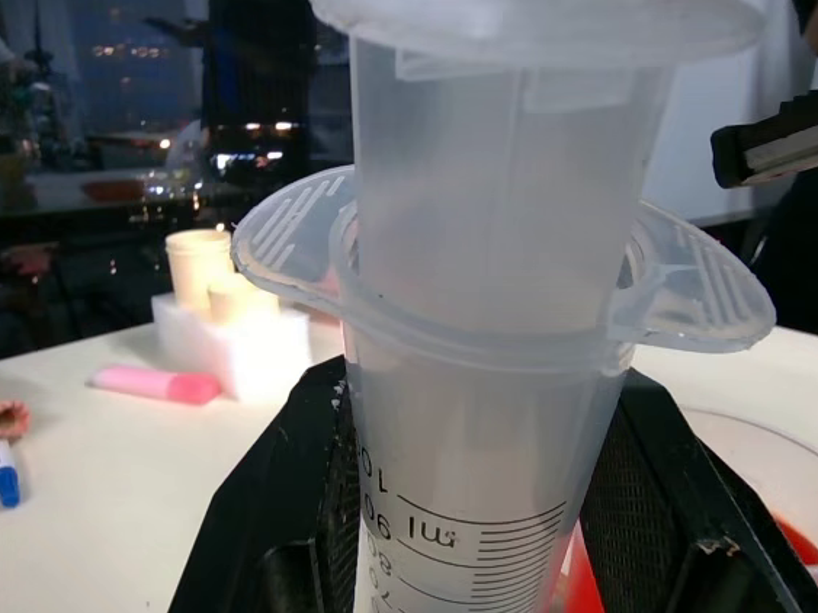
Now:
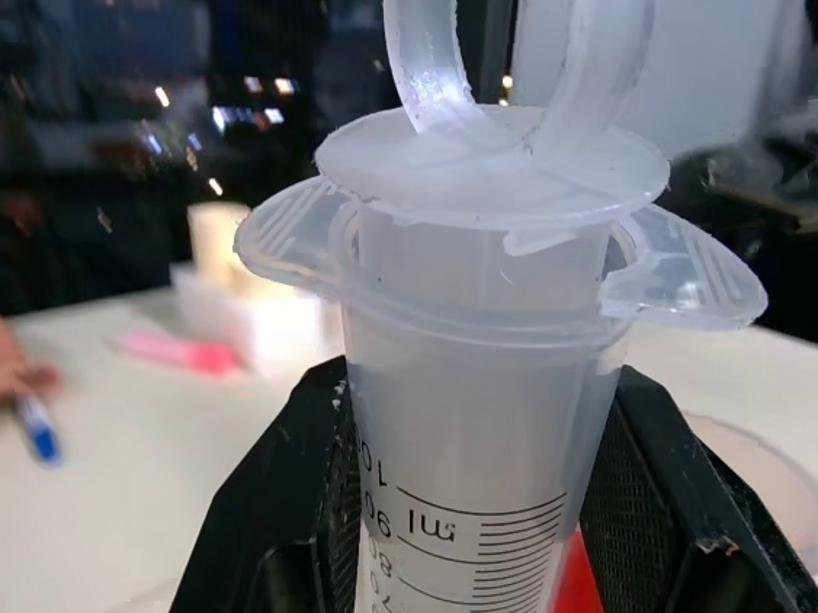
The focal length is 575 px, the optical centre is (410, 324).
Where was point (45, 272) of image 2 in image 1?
[49, 318]
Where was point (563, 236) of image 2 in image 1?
moved
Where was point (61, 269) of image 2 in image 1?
[65, 314]
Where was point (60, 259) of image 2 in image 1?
[64, 304]
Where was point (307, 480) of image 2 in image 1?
on the gripper
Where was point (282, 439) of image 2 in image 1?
on the gripper
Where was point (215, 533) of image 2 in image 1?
on the gripper
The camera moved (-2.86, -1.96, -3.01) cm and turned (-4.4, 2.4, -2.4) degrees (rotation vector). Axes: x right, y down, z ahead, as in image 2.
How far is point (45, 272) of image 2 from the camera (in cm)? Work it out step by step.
Match in image 1: (49, 318)
Lens distortion: small
Without the rotation = (49, 318) rotated by (4.4, -2.4, 2.4) degrees = (14, 257)
Disparity in x = 14 − 45 = -31 px
Pixels from centre = 14 − 410 = -396 px
Depth = (focal length × move right − pixels from centre × move ahead) / disparity = (575 × (-2.86) − (-396) × (-3.01)) / (-31) = (-1644.5 − 1191.96) / (-31) = -2836.46 / (-31) = 91.5 cm
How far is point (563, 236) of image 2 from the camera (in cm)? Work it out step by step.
Match in image 1: it moved, so can't triangulate
Depth ≈ 6.1 cm
